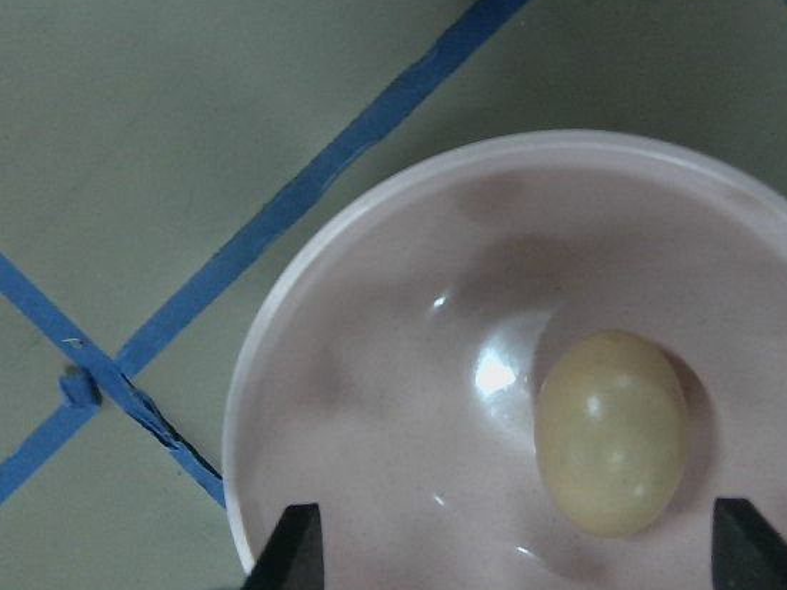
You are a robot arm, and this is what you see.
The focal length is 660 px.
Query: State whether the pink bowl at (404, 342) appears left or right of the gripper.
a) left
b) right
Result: a
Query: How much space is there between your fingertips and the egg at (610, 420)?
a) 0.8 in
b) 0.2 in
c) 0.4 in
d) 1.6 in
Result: d
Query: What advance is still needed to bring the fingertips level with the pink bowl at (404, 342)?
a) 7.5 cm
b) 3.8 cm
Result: b
